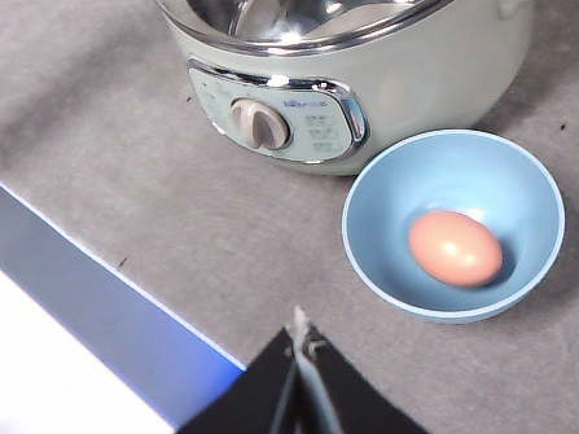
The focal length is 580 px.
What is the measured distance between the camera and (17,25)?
2.090 ft

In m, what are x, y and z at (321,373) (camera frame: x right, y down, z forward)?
(0.006, 0.028, 0.104)

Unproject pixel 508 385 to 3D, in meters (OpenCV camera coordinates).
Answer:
(0.123, 0.095, 0.325)

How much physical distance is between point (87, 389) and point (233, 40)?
0.833ft

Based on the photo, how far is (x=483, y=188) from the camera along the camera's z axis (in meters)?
0.370

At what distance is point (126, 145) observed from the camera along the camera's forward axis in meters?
0.503

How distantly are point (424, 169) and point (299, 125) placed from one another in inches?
3.42

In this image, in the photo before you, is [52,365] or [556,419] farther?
[52,365]

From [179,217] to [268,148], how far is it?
112 millimetres

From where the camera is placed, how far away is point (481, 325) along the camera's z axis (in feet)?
1.136

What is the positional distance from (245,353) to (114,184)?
0.636ft

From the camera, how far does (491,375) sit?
0.331 metres

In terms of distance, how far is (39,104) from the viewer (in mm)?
560

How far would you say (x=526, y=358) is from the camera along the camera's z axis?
13.01 inches

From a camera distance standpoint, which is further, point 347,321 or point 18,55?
point 18,55

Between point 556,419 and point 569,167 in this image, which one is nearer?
point 556,419

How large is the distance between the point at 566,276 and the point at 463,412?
104 millimetres

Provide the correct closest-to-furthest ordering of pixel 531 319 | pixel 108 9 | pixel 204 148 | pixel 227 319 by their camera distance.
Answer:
pixel 531 319 → pixel 227 319 → pixel 204 148 → pixel 108 9

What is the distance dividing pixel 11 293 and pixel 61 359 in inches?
3.14

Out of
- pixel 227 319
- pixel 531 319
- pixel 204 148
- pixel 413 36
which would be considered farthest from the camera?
pixel 204 148

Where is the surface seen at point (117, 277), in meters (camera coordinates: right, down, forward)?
(-0.130, 0.046, 0.445)

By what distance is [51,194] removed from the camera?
1.625 feet

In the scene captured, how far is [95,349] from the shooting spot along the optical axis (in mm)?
420
